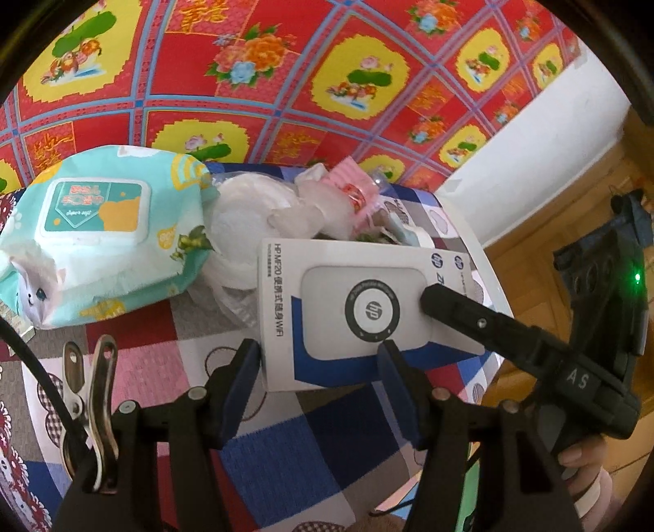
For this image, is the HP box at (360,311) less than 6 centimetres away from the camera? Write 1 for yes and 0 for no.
0
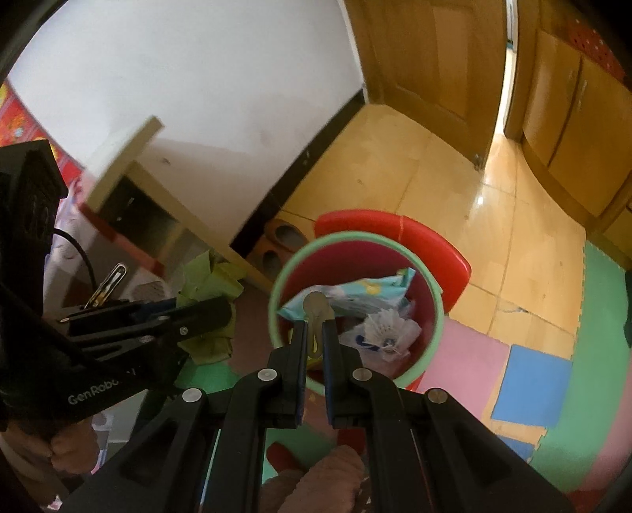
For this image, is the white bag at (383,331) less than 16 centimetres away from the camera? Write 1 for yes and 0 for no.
0
